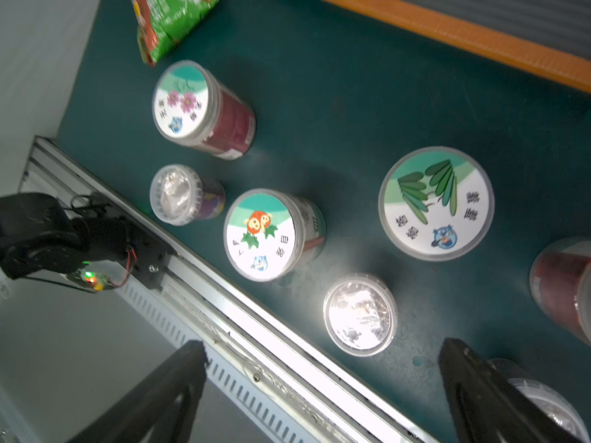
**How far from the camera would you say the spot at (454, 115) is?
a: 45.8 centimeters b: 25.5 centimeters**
b

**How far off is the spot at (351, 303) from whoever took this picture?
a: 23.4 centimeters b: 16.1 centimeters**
a

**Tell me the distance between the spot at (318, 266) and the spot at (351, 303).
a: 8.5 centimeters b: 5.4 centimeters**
a

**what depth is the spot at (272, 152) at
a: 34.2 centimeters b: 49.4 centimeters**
a

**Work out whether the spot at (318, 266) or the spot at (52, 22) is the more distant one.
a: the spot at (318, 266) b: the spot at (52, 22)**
b

